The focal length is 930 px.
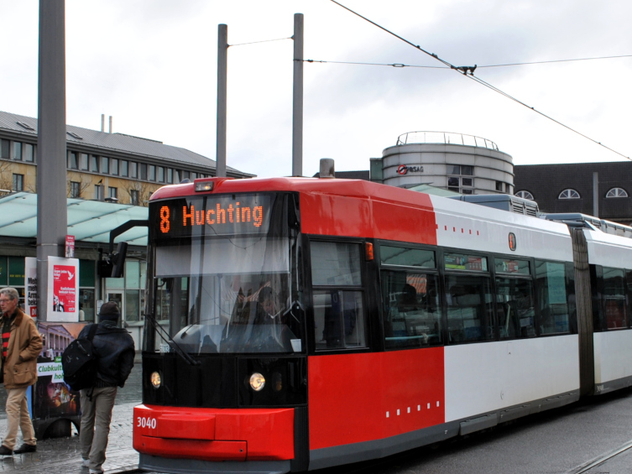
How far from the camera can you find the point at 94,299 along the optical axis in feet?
88.1

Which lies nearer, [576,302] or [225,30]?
[576,302]

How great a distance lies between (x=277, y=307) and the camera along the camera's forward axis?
8.26 meters

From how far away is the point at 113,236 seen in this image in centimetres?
954

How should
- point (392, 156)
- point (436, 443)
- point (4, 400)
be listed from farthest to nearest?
point (392, 156) > point (4, 400) > point (436, 443)

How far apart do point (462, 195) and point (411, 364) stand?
14.7 feet

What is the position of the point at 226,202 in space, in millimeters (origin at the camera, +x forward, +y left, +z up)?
(8625, 820, 314)

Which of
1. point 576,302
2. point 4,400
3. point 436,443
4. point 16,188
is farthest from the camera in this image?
point 16,188

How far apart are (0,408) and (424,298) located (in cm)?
872

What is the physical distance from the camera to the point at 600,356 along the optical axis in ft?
49.4

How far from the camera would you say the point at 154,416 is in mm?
8420

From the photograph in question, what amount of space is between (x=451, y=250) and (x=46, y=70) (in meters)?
5.30

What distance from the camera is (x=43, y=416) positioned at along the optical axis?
11.6m

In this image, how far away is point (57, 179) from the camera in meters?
11.4

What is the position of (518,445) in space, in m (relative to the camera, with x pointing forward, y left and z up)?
(10.88, -2.41, -2.49)

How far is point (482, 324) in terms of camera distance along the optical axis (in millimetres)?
11124

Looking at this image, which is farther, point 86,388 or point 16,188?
point 16,188

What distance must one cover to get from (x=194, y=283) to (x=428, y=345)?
8.93 ft

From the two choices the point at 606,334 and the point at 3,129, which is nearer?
the point at 606,334

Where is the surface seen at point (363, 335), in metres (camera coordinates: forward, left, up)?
(8.85, -0.46, -0.95)

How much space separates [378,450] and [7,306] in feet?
14.6

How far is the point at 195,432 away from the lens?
8.08 metres

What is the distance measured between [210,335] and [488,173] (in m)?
39.5
